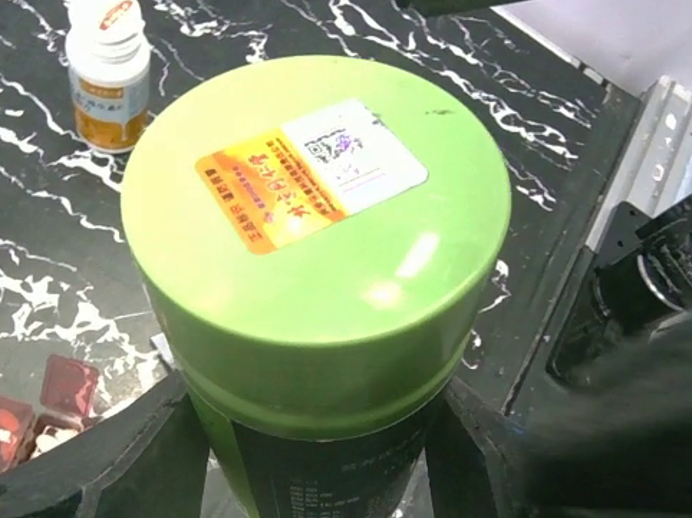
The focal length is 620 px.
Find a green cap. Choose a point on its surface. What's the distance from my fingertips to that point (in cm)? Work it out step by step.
Where the fingertips would meet: pixel (316, 379), depth ≈ 14.9 cm
Green cap: pixel (319, 314), depth ≈ 6.7 cm
Forward = object depth - fingertip depth = 6.7 - 14.9 = -8.2 cm
Right of the fingertips ≈ 0.2 cm
Down from the fingertips ≈ -1.7 cm
Total distance = √(forward² + right² + down²) = √((-8.2)² + 0.2² + (-1.7)²) = 8.4 cm
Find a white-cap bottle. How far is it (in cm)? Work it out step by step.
Pixel: (108, 72)
Edges: (68, 68), (150, 68)
Size in pixels = 150 - 68 = 82 px
Actual size ≈ 4.8 cm
Distance from the camera = focal length × actual size / size in pixels = 620 × 4.8 / 82 = 36.3 cm
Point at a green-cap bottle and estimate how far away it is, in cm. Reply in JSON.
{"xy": [319, 243], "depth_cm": 7.2}
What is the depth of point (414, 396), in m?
0.085
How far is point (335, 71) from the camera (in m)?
0.089
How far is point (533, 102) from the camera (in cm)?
59.1
